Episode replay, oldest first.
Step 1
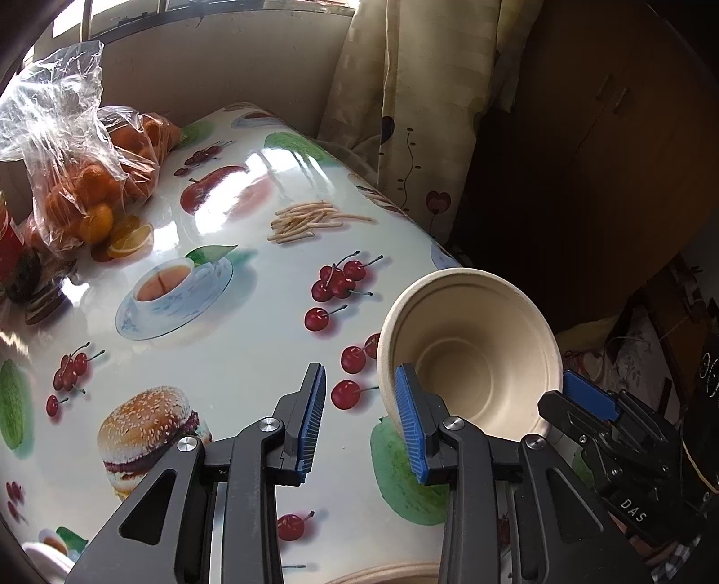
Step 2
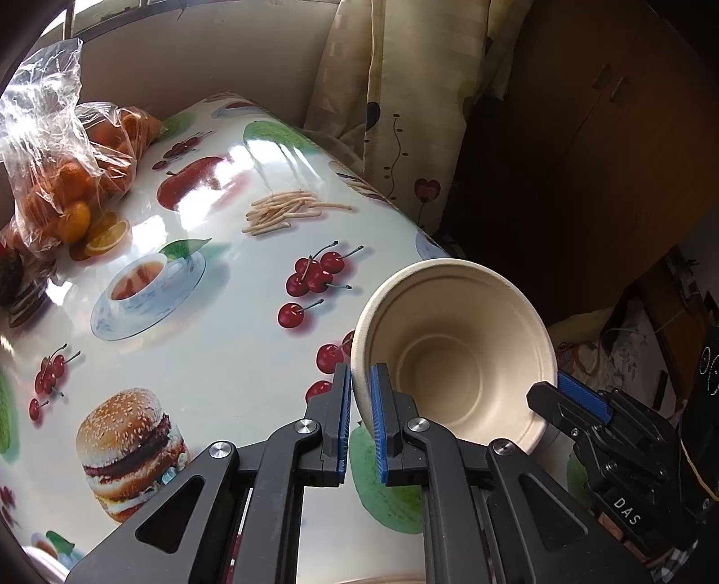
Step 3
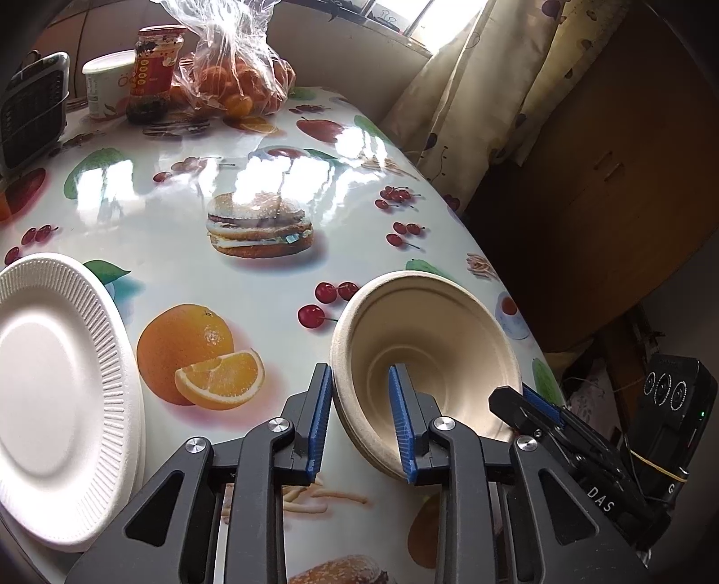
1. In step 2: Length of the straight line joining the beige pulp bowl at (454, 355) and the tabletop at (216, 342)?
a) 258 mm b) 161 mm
b
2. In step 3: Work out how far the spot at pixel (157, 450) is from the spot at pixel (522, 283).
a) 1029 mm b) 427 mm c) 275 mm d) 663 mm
a
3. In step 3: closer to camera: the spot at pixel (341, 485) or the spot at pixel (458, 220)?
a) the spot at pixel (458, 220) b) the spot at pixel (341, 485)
b
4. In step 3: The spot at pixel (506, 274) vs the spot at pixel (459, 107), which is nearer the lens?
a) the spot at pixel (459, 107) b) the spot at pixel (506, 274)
a
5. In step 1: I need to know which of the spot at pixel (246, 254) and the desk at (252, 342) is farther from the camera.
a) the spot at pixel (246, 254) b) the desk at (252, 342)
a
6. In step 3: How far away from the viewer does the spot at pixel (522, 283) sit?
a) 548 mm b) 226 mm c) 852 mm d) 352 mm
c
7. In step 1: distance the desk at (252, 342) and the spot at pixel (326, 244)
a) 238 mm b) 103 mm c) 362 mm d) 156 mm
b
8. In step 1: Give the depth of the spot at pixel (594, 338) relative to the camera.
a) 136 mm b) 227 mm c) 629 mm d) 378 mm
c
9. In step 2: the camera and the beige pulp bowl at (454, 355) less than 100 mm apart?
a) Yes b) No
b
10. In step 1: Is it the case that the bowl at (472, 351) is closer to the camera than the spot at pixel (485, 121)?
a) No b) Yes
b
